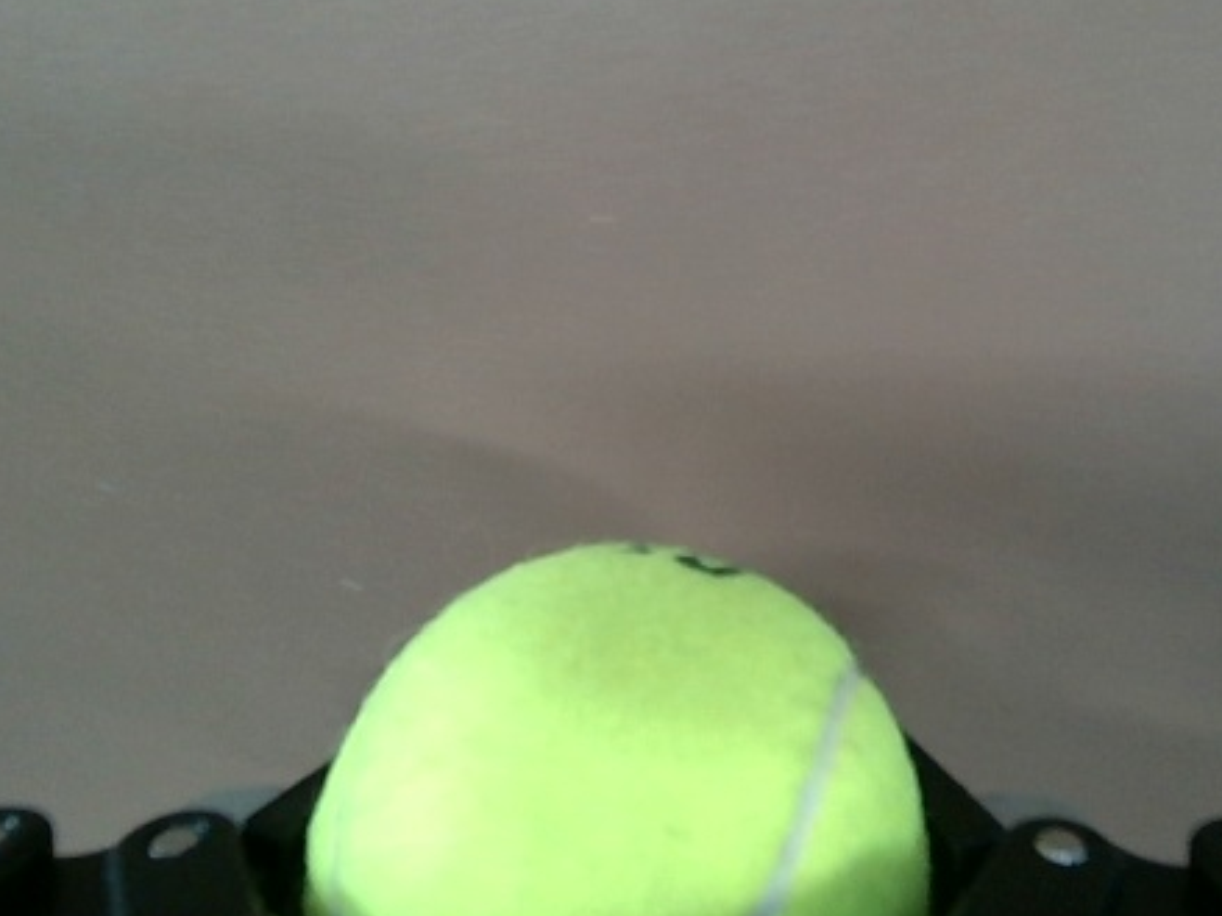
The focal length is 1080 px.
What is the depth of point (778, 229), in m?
0.16
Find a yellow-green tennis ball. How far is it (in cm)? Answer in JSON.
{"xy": [627, 775], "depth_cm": 10.0}
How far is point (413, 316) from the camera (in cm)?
16.4
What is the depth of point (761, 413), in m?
0.16
